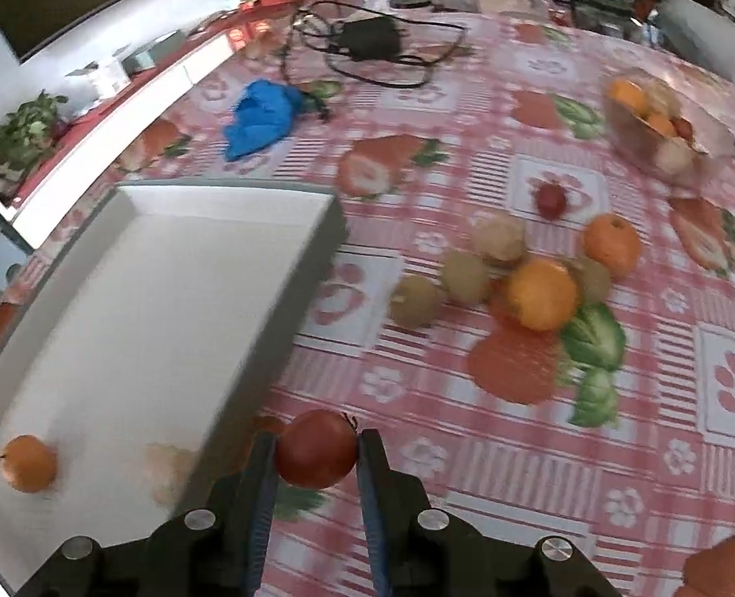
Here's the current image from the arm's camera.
the depth at pixel column 572, row 30?
(1) 16.5 centimeters
(2) 45.7 centimeters
(3) 27.4 centimeters
(4) 76.2 centimeters
2
Could you estimate how far pixel column 324, row 449 is from the camera?
(1) 7.2 centimeters
(2) 11.1 centimeters
2
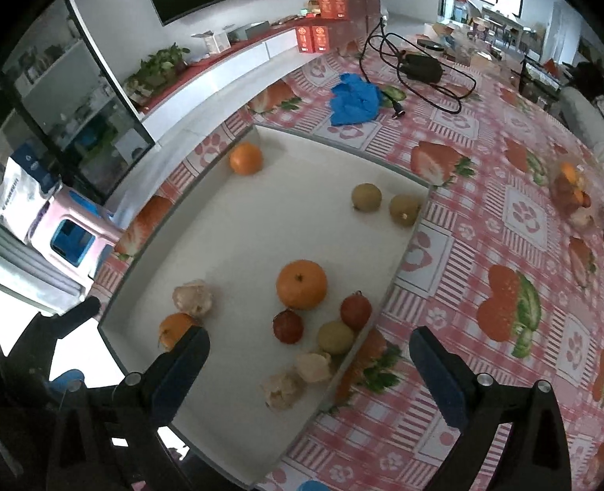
the depth at pixel column 478, row 334?
(1) 15.7 centimeters
(2) 24.2 centimeters
1
Could you estimate how far pixel column 138, row 301 is from the camera?
(1) 10.9 centimeters
(2) 21.3 centimeters
2
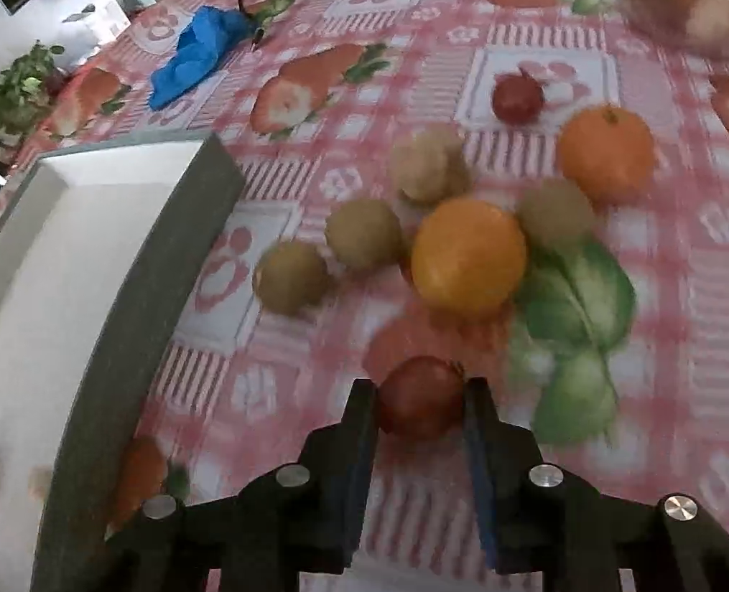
the depth at pixel column 293, row 67?
(1) 43.2 centimeters
(2) 25.4 centimeters
2
Could you estimate how far pixel column 327, row 576 is from the camera?
(1) 11.6 centimeters
(2) 25.1 centimeters
1
